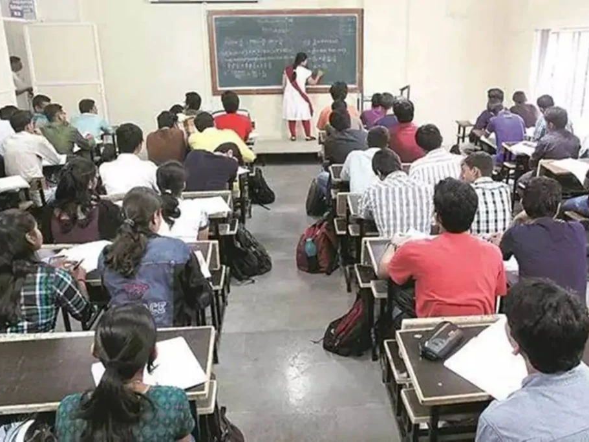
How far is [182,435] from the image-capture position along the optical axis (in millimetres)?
1519

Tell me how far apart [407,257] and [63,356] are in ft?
4.40

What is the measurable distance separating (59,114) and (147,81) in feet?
8.17

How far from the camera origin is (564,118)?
16.1 feet

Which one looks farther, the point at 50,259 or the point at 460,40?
the point at 460,40

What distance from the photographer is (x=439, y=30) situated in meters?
8.18

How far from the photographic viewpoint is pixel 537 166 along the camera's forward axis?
4910 mm

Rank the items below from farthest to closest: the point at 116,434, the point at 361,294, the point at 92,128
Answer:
1. the point at 92,128
2. the point at 361,294
3. the point at 116,434

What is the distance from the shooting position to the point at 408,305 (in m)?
2.69

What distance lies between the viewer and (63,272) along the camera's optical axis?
7.33 feet

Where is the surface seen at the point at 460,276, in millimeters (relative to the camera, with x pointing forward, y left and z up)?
(2233, -662, -221)

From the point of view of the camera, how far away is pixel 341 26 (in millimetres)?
8079

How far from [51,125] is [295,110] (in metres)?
3.50

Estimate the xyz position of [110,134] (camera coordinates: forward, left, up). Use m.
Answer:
(6.92, 2.25, 1.05)

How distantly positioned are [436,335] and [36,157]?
4.20 m

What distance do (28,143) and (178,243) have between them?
319 cm

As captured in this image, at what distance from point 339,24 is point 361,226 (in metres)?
5.20

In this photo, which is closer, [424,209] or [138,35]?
[424,209]

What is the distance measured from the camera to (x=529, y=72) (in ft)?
24.4

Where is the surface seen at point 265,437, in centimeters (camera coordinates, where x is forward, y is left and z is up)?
(259, 13, -100)

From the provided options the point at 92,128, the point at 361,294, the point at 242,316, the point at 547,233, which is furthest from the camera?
the point at 92,128

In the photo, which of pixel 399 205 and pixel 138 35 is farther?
pixel 138 35

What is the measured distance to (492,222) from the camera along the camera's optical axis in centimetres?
311
